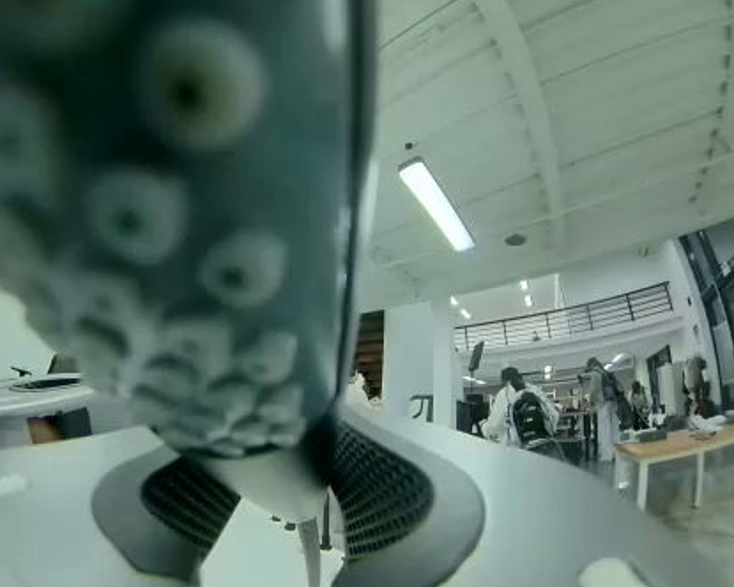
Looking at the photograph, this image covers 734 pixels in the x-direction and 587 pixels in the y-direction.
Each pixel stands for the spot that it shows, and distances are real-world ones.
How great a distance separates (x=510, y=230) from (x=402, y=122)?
5.743ft

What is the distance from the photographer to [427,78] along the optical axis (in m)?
1.395

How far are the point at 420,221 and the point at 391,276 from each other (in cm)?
91.1

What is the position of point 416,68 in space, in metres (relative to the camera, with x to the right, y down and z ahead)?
(0.371, -1.314, 1.333)

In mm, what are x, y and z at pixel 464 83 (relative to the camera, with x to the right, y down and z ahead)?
(679, -1268, 1426)

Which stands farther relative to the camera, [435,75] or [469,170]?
[469,170]

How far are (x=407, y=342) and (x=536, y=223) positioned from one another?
97.48 inches

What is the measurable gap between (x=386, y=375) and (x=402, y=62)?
350.9 centimetres

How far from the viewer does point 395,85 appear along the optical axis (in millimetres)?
1437

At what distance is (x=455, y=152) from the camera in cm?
193.7

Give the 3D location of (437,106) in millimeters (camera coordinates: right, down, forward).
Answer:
(525, -1204, 1580)

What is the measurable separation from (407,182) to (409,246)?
1343 millimetres

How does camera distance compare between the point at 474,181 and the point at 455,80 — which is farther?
the point at 474,181

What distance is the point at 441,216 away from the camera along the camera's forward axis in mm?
2146

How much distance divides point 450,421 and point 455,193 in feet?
7.929

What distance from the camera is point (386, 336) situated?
160.77 inches

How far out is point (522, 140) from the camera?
5.894 feet

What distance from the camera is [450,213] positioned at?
6.912 feet

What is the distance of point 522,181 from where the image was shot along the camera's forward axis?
7.143 ft

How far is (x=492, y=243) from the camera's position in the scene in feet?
9.976
